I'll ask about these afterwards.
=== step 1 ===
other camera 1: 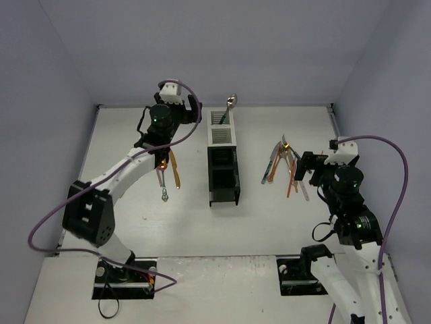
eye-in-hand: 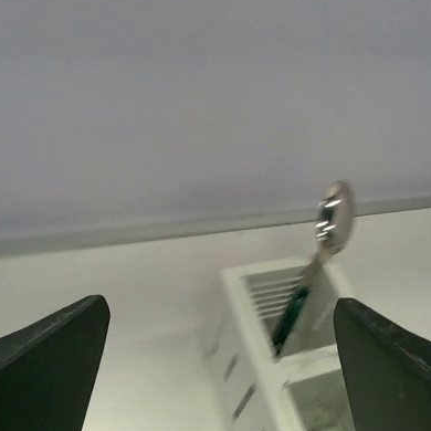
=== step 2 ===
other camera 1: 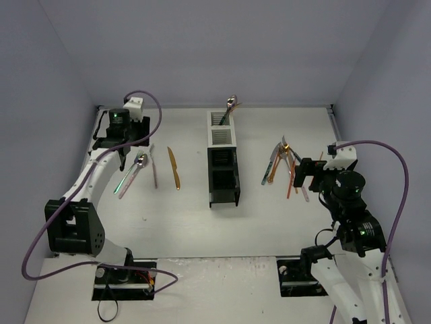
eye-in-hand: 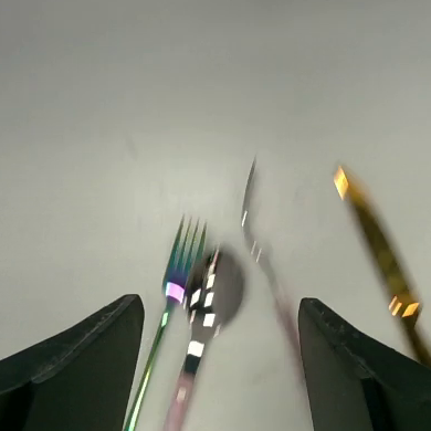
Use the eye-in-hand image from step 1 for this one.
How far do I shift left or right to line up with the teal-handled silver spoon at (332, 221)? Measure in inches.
3in right.
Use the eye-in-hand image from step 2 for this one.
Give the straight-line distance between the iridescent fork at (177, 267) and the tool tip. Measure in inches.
8in.
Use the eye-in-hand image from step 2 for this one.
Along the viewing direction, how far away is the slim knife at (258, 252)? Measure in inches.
13in.
